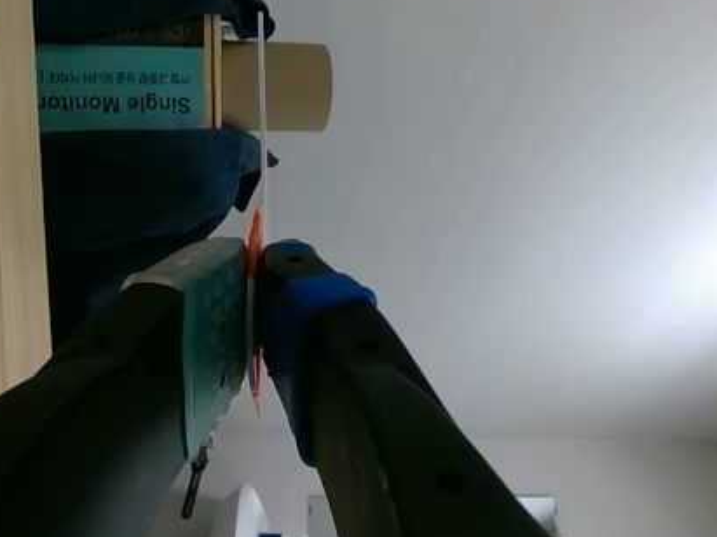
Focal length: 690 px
> Taking depth into account, what's the distance between point (716, 358) and point (684, 389), in mm?
Just about 222 millimeters.
> Find the distance between point (349, 4) and point (621, 110). In mm, please.
Just about 532 millimeters.
> Could you estimate how far point (400, 65) is from the camera, in mm?
Maybe 1134 millimeters.
> Which is farther away in this picture, point (716, 358) or point (621, 110)?
Probably point (716, 358).
> What depth does the camera see point (431, 520) at, in mm?
Roughly 63 millimeters.
> Please report the distance between the lens and point (482, 46). In mm, please.
The camera is 1102 millimeters from point (482, 46).
> Which is at less depth: point (349, 4) or point (684, 389)?
The closer one is point (349, 4).
